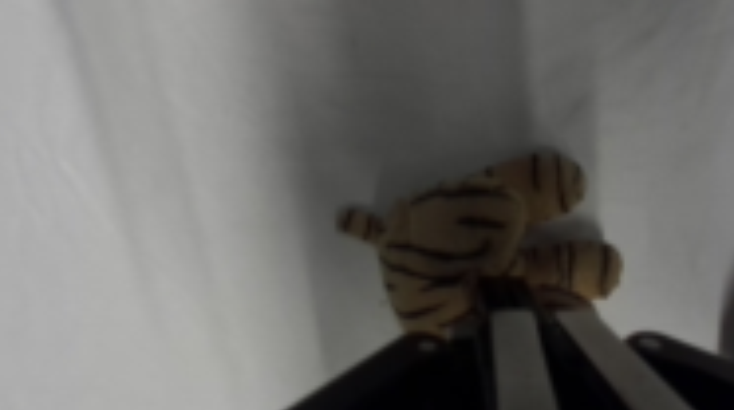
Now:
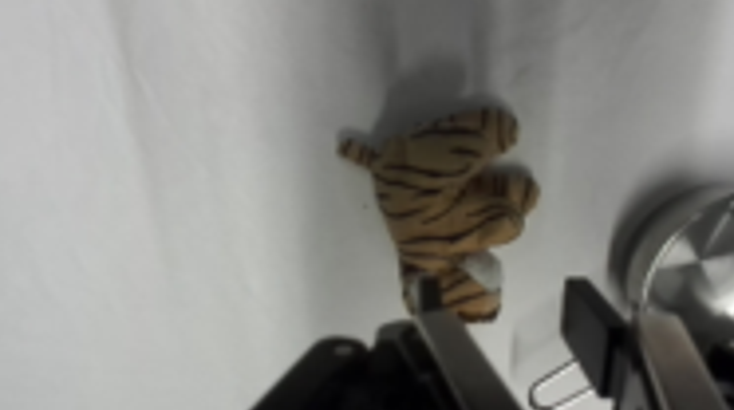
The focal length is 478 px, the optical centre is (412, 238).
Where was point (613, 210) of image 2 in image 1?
[722, 276]
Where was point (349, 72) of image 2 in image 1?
[345, 131]
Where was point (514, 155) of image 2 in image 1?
[582, 215]
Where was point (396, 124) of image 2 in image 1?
[415, 191]
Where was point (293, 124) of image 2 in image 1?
[278, 205]
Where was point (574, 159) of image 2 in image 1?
[661, 213]
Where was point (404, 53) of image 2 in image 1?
[417, 97]
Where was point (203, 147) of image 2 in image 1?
[163, 247]
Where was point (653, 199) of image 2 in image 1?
out of view
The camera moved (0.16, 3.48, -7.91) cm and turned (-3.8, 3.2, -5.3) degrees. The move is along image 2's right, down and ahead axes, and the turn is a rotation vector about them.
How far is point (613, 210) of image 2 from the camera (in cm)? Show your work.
In image 1: (722, 276)
Lens distortion: small
Without the rotation = (722, 276) rotated by (3.8, -3.2, 5.3) degrees = (681, 270)
Parallax in x = 681 − 613 = 68 px
Pixels from centre = 681 − 412 = 269 px
Depth = (focal length × move right − pixels from centre × move ahead) ÷ parallax = (478 × 0.16 − 269 × (-7.91)) ÷ 68 = (76.48 − (-2127.79)) ÷ 68 = 2204.27 ÷ 68 = 32.4 cm
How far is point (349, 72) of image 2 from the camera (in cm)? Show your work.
In image 1: (345, 131)
Lens distortion: small
Without the rotation = (345, 131) rotated by (3.8, -3.2, 5.3) degrees = (328, 89)
Parallax in x = 328 − 349 = -21 px
Pixels from centre = 328 − 412 = -84 px
Depth = (focal length × move right − pixels from centre × move ahead) ÷ parallax = (478 × 0.16 − (-84) × (-7.91)) ÷ (-21) = (76.48 − 664.44) ÷ (-21) = -587.96 ÷ (-21) = 28.0 cm
